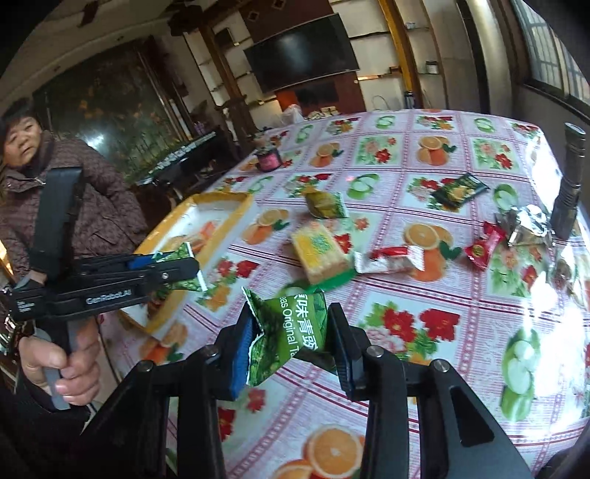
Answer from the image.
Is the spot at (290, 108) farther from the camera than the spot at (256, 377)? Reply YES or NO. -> YES
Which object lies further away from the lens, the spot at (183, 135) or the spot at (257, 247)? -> the spot at (183, 135)
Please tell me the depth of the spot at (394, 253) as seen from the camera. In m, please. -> about 0.215 m
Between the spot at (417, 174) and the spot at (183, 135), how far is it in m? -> about 3.539 m
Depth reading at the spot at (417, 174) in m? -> about 0.329 m
